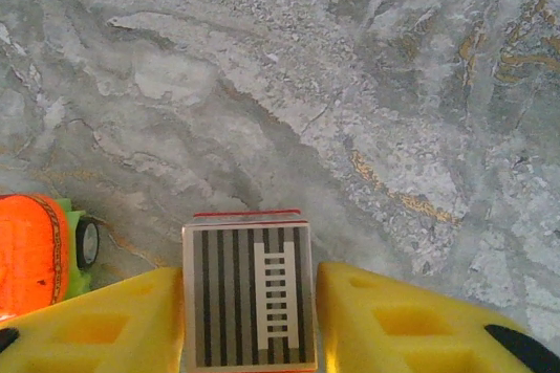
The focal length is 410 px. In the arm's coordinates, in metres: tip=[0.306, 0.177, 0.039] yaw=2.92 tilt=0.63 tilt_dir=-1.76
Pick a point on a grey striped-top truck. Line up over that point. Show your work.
Grey striped-top truck: pixel (248, 302)
Going straight down, the gripper lands at: (251, 284)
Gap right in the picture ~ -0.001 m
Gap up in the picture ~ -0.001 m
Picture right, in the arm's axes = (cos(yaw), sin(yaw)) = (cos(2.92), sin(2.92)) = (-0.976, 0.220)
Picture up, in the arm's axes = (-sin(yaw), cos(yaw)) = (-0.220, -0.976)
Move = gap right * picture right + gap up * picture up = -0.001 * (-0.976, 0.220) + (-0.001) * (-0.220, -0.976) = (0.001, 0.001) m
Target = tip + move = (0.306, 0.177) + (0.001, 0.001) = (0.307, 0.178) m
Length of the move = sqrt(0.001**2 + 0.001**2) = 0.001 m
Lined up before the move (within 0.02 m)? 0.001 < 0.02, so yes
